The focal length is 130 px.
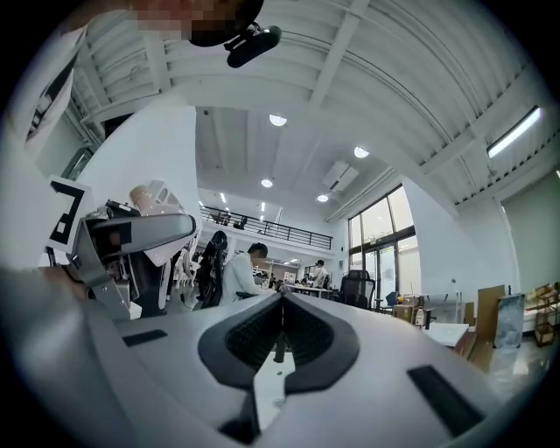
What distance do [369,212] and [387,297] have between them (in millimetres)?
3752

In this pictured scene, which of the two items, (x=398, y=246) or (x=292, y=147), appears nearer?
(x=398, y=246)

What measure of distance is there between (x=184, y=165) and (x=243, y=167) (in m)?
4.229

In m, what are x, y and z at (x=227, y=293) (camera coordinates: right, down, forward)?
(-0.475, 0.563, 1.033)

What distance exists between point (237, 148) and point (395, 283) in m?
8.089

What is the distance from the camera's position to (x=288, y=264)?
25.023ft

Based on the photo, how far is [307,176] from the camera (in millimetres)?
6099

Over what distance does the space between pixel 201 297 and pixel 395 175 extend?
6.768 meters

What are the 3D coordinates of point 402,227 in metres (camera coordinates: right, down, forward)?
(3.952, -0.051, 3.485)

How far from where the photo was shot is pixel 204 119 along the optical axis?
4015 mm

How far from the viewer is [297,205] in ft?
24.121

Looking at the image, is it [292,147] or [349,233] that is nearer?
[292,147]

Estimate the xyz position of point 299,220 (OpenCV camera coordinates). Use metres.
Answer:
(0.977, -0.468, 7.255)

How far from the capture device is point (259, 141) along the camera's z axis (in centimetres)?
499.8

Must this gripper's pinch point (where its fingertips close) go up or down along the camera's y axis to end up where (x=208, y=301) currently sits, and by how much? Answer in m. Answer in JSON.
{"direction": "down", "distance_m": 0.600}

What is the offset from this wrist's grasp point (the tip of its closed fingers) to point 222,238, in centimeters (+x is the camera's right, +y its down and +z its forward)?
(-57.4, 4.4, 112.5)

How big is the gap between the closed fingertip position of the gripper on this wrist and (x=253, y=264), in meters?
1.304

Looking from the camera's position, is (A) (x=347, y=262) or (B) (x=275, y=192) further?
(B) (x=275, y=192)

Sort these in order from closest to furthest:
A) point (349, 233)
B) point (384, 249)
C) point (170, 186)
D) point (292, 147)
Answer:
point (170, 186), point (384, 249), point (292, 147), point (349, 233)

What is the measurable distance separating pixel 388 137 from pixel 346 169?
155.31 inches

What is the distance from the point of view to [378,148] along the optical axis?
49.16 inches

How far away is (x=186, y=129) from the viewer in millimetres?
2032

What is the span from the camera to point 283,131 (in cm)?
440.6

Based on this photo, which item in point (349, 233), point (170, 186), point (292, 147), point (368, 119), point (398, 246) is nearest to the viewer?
point (368, 119)

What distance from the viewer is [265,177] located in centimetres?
666.6

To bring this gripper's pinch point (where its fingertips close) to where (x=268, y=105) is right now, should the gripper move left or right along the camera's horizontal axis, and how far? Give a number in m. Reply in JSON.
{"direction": "left", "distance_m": 0.137}

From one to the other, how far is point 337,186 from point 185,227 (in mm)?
6311
